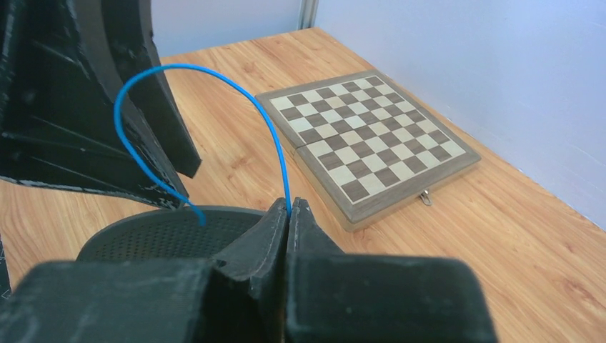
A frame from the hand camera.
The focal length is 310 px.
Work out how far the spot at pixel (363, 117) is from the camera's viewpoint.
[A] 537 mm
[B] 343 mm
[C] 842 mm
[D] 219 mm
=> [A] 537 mm
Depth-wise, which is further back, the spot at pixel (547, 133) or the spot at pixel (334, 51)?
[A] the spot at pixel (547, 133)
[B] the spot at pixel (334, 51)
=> [B] the spot at pixel (334, 51)
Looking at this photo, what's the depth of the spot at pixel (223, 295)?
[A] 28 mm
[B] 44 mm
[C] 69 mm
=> [B] 44 mm
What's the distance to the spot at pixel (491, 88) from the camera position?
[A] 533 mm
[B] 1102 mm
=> [A] 533 mm
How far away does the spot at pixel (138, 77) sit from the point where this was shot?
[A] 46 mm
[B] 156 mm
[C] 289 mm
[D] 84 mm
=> [B] 156 mm
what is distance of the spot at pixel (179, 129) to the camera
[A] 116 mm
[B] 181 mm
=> [B] 181 mm
